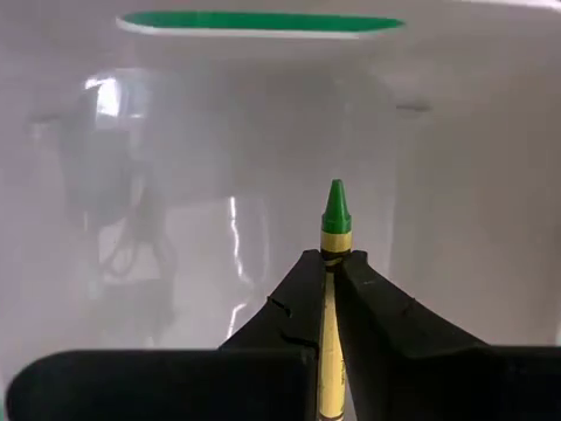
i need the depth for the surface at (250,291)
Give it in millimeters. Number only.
157
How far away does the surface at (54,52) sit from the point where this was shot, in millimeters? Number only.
122
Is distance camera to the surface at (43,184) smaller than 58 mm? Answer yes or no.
No
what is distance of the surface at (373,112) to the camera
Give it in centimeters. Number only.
14.8
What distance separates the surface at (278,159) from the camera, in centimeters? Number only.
14.5
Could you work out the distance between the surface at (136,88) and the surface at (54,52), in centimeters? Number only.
2.6
